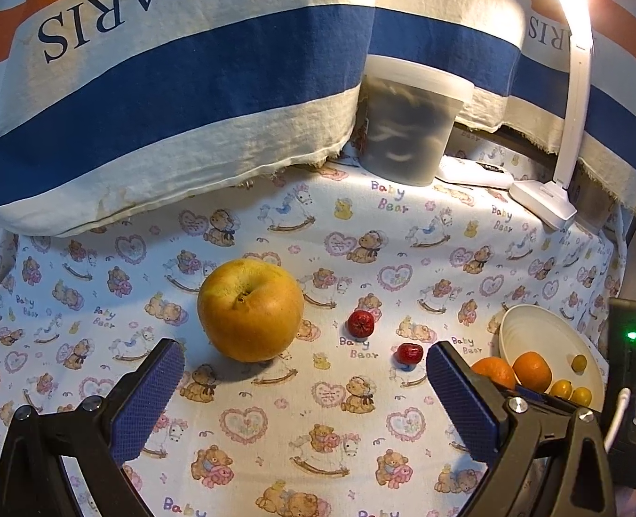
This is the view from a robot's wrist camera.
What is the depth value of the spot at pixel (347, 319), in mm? around 292 millimetres
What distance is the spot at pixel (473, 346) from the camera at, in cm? around 28.9 centimetres
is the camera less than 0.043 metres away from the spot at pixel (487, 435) no
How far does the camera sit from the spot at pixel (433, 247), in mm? around 267 millimetres
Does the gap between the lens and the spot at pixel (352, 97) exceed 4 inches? yes
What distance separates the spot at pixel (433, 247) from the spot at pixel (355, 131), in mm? around 137 millimetres
